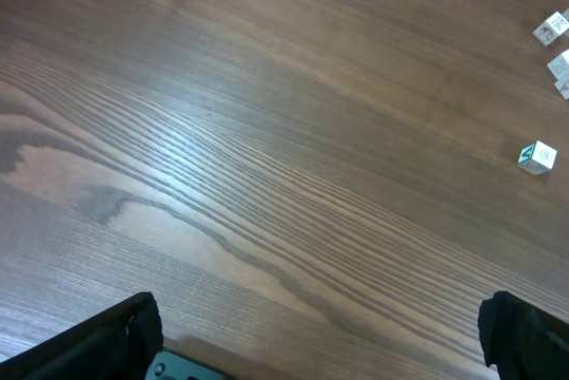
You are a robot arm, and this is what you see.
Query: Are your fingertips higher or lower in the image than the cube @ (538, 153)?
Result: lower
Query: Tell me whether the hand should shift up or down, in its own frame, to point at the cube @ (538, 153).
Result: down
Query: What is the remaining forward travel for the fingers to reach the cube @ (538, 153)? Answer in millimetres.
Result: around 344 mm
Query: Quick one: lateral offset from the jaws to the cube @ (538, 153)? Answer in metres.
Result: 0.275 m to the right
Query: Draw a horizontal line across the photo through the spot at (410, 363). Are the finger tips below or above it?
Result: above
